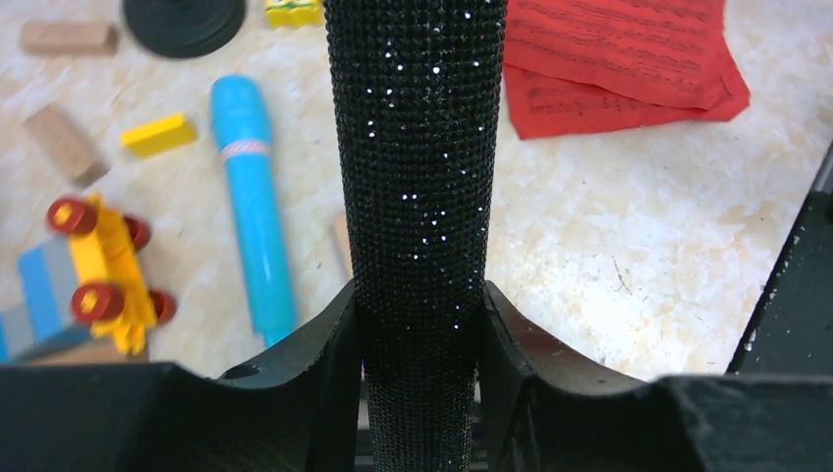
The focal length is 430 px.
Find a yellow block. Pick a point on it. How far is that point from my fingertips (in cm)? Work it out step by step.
Where the fingertips would meet: pixel (423, 291), depth ≈ 14.9 cm
Yellow block: pixel (157, 133), depth ≈ 33.2 cm
Forward = object depth - fingertip depth = 33.2 - 14.9 = 18.3 cm
Right of the fingertips ≈ -21.0 cm
Down from the fingertips ≈ -10.1 cm
Straight-line distance = sqrt(forward^2 + right^2 + down^2) = sqrt(18.3^2 + (-21.0)^2 + (-10.1)^2) = 29.6 cm
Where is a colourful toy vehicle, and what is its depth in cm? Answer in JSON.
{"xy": [93, 275], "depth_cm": 27.4}
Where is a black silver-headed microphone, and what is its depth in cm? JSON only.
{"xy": [417, 187], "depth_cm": 9.4}
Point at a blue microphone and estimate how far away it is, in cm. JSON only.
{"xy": [250, 197], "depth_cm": 30.6}
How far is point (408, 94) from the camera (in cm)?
8.4
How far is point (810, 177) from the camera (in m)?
0.35
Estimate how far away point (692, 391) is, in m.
0.03
